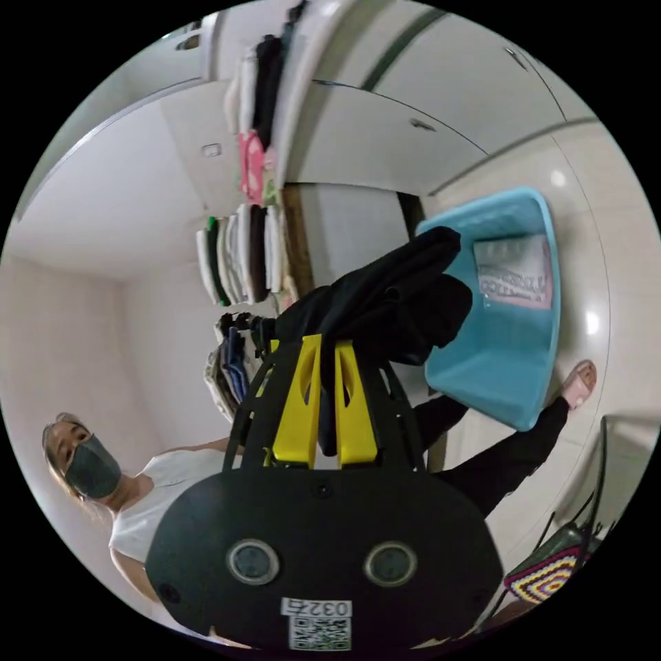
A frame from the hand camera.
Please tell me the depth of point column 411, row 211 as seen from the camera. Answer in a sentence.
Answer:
Point column 411, row 211 lies at roughly 33 inches from the camera.
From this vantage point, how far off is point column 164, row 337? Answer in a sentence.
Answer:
Seen from the camera, point column 164, row 337 lies at a depth of 70 inches.
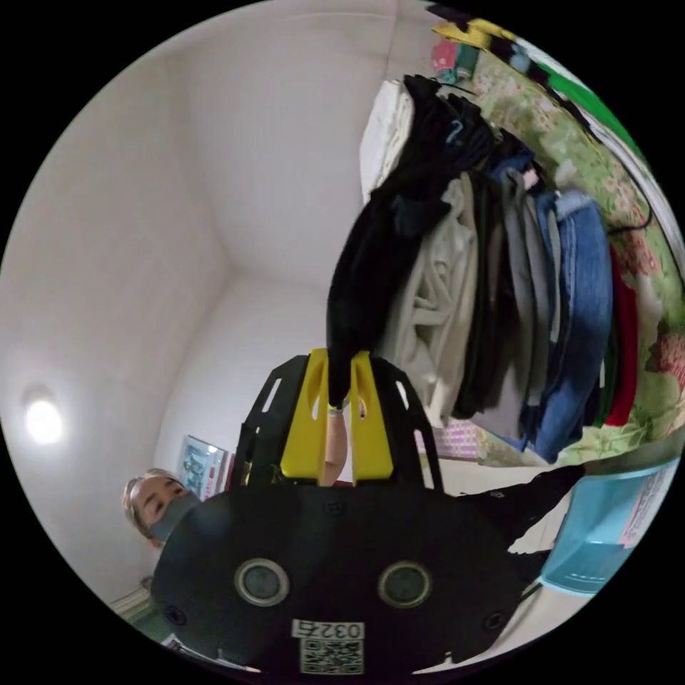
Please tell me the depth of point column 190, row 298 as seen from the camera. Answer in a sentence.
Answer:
Point column 190, row 298 lies at roughly 71 inches from the camera.
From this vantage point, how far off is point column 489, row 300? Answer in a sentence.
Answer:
Seen from the camera, point column 489, row 300 lies at a depth of 4 inches.
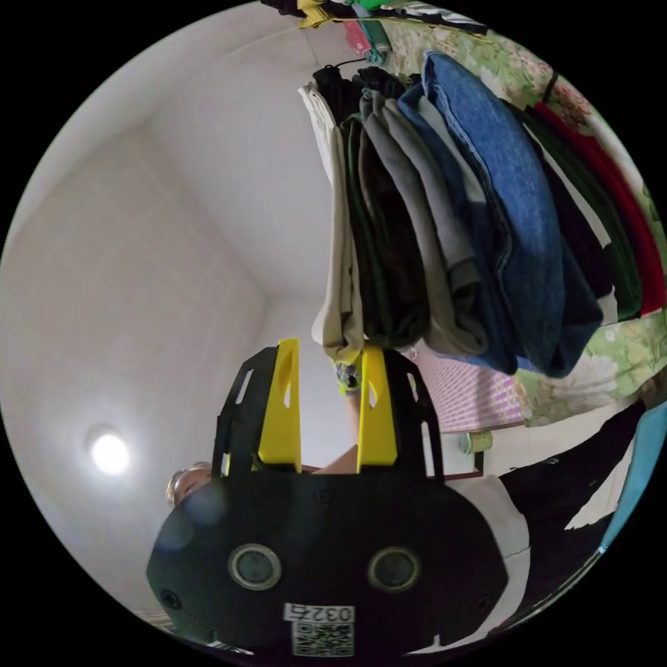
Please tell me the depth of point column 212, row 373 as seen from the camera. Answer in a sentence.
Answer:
Point column 212, row 373 lies at roughly 79 inches from the camera.
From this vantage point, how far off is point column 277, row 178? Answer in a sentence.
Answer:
Seen from the camera, point column 277, row 178 lies at a depth of 46 inches.
